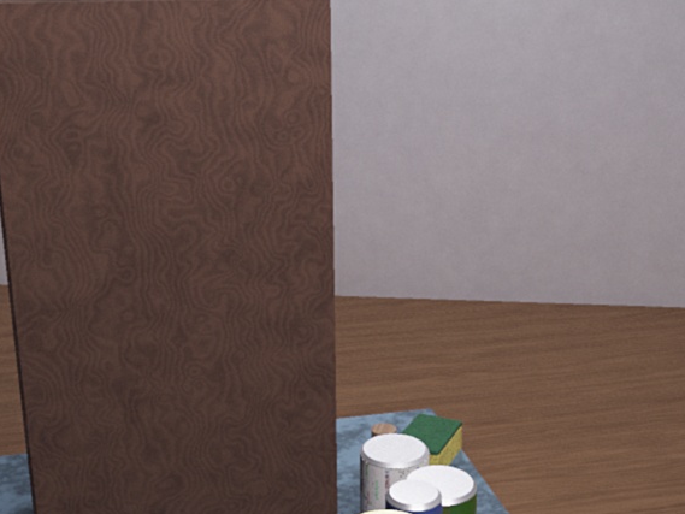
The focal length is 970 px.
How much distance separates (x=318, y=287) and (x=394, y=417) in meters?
0.699

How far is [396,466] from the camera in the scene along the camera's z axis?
1.010m

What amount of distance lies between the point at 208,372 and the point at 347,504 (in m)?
0.497

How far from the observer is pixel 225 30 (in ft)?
2.094

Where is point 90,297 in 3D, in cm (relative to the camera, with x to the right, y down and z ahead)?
(-17.4, 2.8, 67.0)

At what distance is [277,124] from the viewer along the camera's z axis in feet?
2.173

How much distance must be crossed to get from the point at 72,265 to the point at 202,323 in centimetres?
9.9

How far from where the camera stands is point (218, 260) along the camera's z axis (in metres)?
0.680

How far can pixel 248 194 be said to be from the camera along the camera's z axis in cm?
67.2

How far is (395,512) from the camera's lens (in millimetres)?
859

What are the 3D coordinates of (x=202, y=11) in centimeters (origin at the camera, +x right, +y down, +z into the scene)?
(-9.1, -16.0, 63.2)

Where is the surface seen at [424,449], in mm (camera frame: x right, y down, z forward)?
(87, 206, 1039)

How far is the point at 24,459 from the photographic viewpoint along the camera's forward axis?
4.124ft

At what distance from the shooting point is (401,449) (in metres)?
1.040

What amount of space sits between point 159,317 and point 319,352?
0.393ft

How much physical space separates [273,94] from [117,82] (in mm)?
103

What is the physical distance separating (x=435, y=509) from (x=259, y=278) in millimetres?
330

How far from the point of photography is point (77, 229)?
25.77 inches
